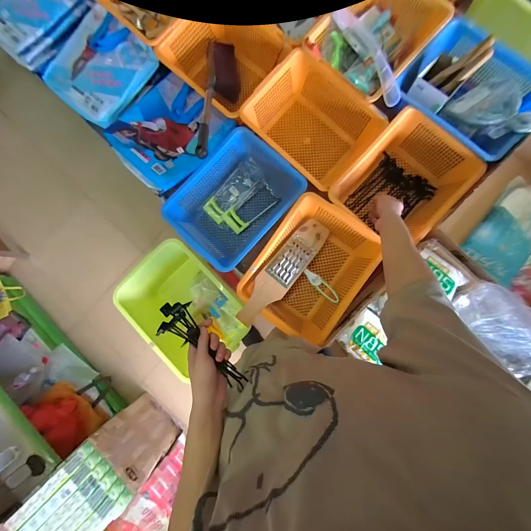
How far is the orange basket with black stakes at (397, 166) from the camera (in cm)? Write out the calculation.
Edges: (445, 130), (362, 221)
Physical size ≈ 37.9 cm
Size in the image = √((445 − 362)² + (221 − 130)²) = 123 px
Focal length ≈ 230 px
Depth = focal length × physical size / size in the image = 230 × 37.9 / 123 = 70.9 cm
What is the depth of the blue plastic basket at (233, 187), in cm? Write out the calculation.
Edges: (275, 151), (188, 246)
Physical size ≈ 41.4 cm
Size in the image = √((275 − 188)² + (246 − 151)²) = 129 px
Depth = focal length × physical size / size in the image = 230 × 41.4 / 129 = 73.8 cm
